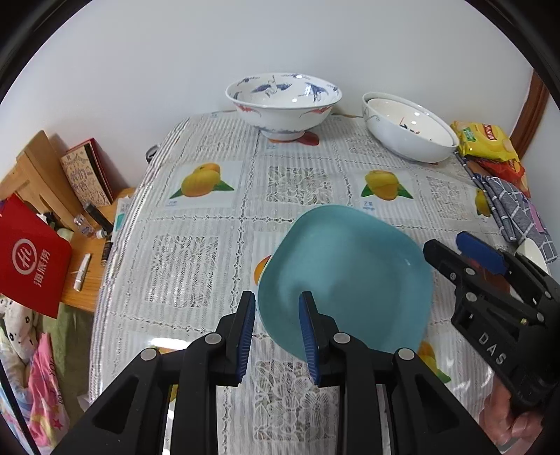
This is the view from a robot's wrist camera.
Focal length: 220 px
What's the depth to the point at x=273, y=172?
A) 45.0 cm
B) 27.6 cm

B

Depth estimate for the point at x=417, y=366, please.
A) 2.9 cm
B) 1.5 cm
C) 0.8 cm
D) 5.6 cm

D

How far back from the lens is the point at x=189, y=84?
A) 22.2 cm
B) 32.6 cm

B

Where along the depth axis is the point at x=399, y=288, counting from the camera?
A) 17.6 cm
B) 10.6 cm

A

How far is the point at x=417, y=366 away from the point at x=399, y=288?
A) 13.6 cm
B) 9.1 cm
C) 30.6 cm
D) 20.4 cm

A

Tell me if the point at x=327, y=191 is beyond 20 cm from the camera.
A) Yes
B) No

A

